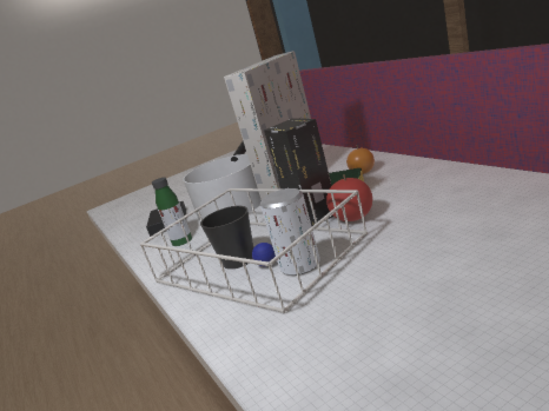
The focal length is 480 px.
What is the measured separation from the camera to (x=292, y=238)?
28.16 inches

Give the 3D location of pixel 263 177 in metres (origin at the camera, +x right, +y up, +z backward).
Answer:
(-0.025, 0.059, -1.015)

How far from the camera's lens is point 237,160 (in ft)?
3.808

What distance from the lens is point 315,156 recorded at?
0.866 metres

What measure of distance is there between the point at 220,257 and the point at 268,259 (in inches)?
4.40

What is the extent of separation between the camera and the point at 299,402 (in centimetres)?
49.6

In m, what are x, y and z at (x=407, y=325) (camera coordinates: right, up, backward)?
(0.154, -0.140, -0.565)

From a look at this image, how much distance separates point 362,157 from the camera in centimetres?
105.0

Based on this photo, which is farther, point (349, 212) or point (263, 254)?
point (349, 212)

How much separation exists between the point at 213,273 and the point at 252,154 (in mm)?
291

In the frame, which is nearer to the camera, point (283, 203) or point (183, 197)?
point (283, 203)

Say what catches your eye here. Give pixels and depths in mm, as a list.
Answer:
- box [301,161]: 851 mm
- cup [230,234]: 787 mm
- bottle [171,212]: 959 mm
- can [288,229]: 710 mm

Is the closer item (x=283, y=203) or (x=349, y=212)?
(x=283, y=203)

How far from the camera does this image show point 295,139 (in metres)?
0.837

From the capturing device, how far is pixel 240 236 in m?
0.797

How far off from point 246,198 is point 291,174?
0.201m

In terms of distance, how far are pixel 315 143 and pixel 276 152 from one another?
73mm

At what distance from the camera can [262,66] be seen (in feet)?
3.180
